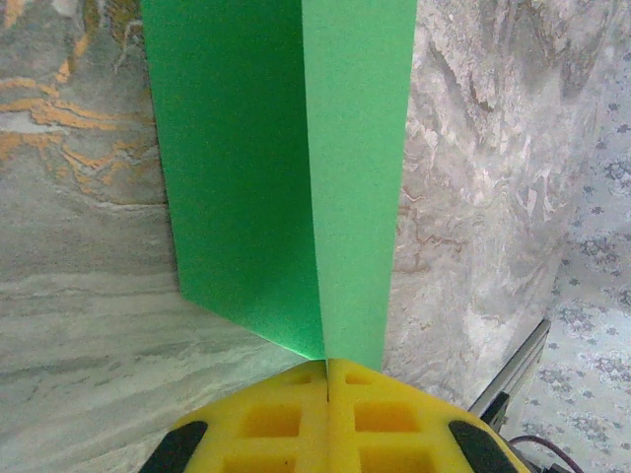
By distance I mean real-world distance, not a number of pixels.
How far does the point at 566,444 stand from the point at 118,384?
0.782 meters

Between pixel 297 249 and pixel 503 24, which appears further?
pixel 503 24

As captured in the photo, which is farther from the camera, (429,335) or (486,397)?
(486,397)

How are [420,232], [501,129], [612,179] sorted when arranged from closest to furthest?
[420,232]
[501,129]
[612,179]

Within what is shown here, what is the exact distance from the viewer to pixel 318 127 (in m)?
0.069

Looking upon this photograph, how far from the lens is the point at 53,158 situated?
6.9cm

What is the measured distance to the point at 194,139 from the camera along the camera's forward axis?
76 mm

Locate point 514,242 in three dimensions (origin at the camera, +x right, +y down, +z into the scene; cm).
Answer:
(15.9, 0.5, 31.5)

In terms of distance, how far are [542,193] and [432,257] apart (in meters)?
0.200

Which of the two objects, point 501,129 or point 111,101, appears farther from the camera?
point 501,129

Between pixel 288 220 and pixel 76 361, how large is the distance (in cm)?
5.6

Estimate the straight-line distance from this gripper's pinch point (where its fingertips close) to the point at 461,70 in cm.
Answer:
14.6

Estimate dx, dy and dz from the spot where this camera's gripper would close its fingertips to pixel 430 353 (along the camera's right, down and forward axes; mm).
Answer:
(68, 38, 150)

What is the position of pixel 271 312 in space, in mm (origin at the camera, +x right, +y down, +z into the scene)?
(-11, 16, 84)

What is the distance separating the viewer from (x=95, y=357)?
0.085 meters

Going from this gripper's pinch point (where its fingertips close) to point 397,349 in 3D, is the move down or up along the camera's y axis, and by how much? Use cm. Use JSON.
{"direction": "down", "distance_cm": 2.4}

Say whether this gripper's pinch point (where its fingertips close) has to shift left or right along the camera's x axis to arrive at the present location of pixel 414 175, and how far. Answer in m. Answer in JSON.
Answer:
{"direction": "right", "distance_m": 0.039}

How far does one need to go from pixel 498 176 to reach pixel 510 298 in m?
0.167

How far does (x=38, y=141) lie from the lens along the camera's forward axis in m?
0.067

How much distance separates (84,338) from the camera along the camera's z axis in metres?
0.082

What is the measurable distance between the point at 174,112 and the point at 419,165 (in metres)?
0.115

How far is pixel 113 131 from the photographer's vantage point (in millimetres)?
75

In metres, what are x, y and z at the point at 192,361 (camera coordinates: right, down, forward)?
(-0.035, 0.034, 0.106)

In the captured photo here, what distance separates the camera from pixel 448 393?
11.82 inches

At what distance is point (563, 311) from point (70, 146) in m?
0.707

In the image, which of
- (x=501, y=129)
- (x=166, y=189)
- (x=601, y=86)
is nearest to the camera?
(x=166, y=189)

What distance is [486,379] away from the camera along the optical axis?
386 millimetres
